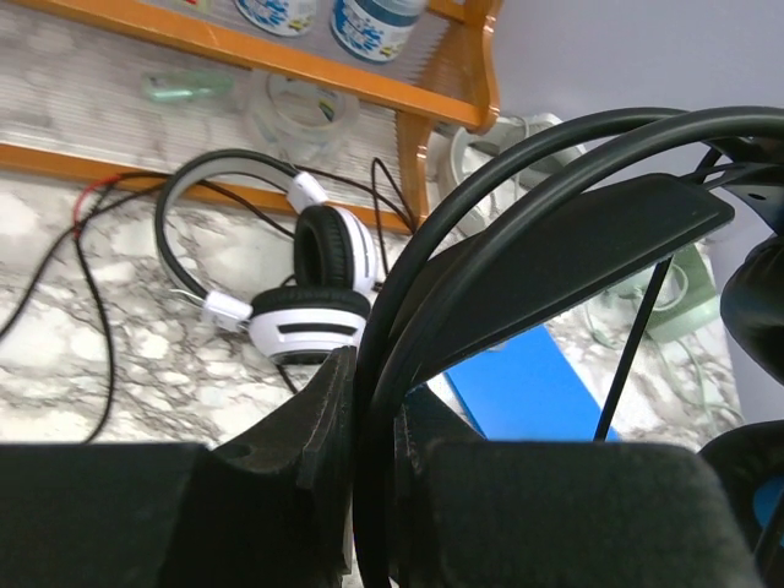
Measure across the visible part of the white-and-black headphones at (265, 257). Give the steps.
Real size ≈ 15.6 cm
Edge pixels: (221, 327), (315, 179)
Size in pixels = √((315 − 221)² + (327 − 179)²) = 175 px
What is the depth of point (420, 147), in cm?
54.2
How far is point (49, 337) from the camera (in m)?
0.369
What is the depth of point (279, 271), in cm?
47.1
